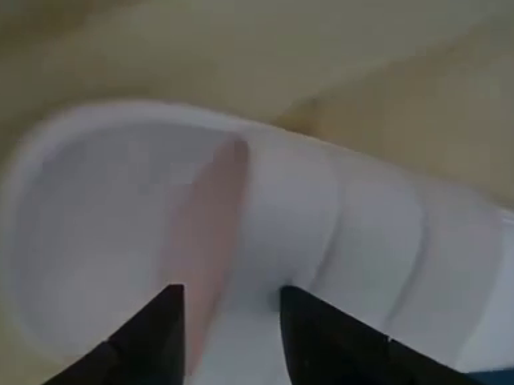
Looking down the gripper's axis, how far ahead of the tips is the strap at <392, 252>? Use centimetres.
1.9 centimetres

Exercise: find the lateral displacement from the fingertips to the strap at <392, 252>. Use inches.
1.9 inches right

